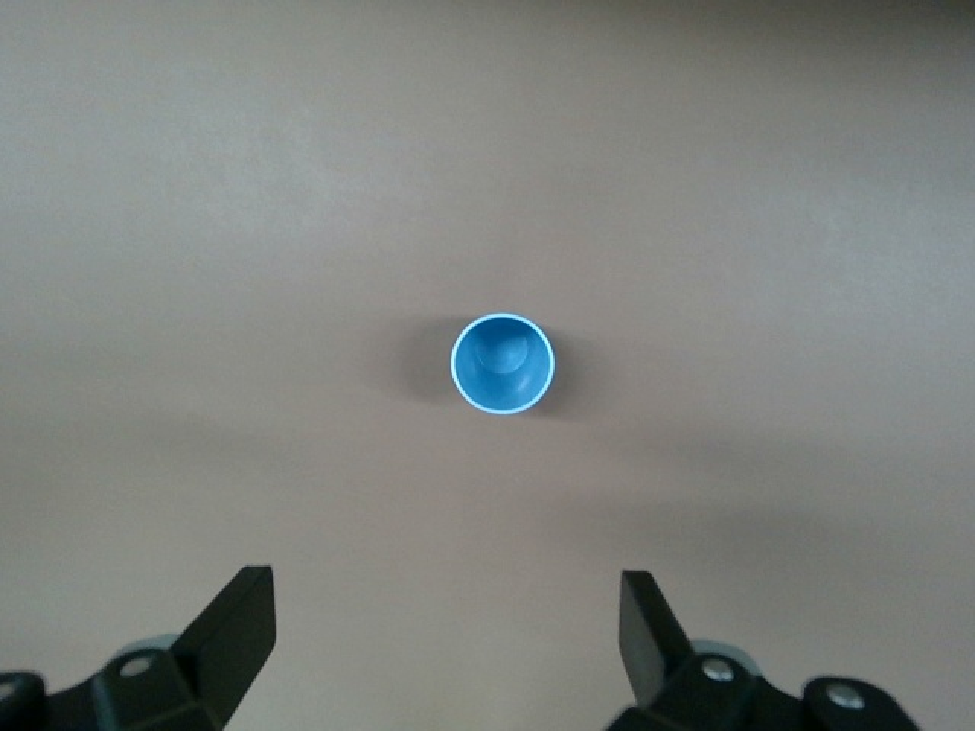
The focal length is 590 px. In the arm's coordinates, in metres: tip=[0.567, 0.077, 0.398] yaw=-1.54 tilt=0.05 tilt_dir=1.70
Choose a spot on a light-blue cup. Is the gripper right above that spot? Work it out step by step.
Light-blue cup: at (503, 358)
Where the gripper would land: (496, 385)
Gap right in the picture ~ 0.007 m
Gap up in the picture ~ 0.021 m
Picture right, in the arm's axes = (cos(yaw), sin(yaw)) = (cos(-1.54), sin(-1.54)) = (0.031, -1.000)
Picture up, in the arm's axes = (-sin(yaw), cos(yaw)) = (1.000, 0.031)
Move = gap right * picture right + gap up * picture up = 0.007 * (0.031, -1.000) + 0.021 * (1.000, 0.031) = (0.021, -0.006) m
Target = tip + move = (0.567, 0.077) + (0.021, -0.006) = (0.588, 0.071) m
Length of the move = sqrt(0.021**2 + (-0.006)**2) = 0.022 m
Lined up (within 0.02 m)? 0.022 >= 0.02, so no
